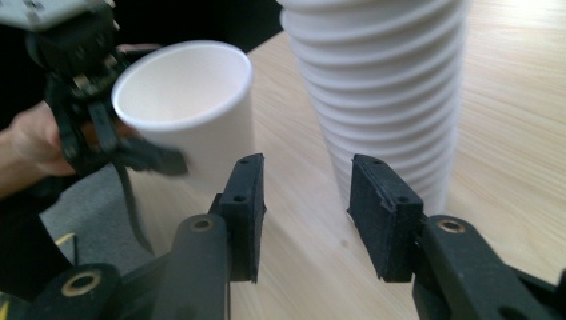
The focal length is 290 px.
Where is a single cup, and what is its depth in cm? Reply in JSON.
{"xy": [190, 106], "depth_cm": 22.1}
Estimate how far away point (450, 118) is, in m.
0.160
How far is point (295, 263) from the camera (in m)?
0.250
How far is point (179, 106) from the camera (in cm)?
21.7
